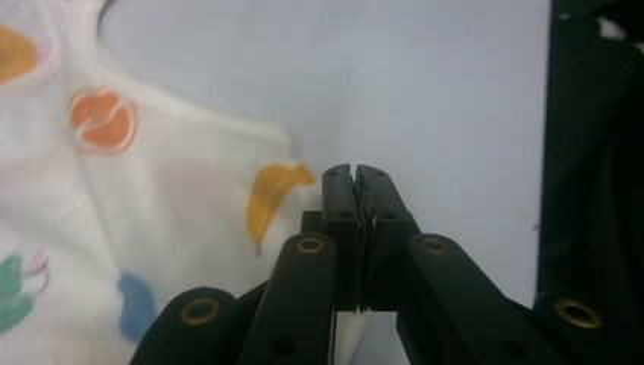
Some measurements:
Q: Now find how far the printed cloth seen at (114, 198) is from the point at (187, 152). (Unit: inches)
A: Approximately 1.2 in.
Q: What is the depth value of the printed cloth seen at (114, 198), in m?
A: Approximately 0.124 m.
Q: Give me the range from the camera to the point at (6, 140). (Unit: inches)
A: Approximately 5.0 in.
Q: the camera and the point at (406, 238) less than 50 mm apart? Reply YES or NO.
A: NO.
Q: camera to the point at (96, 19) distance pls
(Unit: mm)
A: Approximately 156 mm.
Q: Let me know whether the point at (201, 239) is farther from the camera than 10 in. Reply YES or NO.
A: NO.
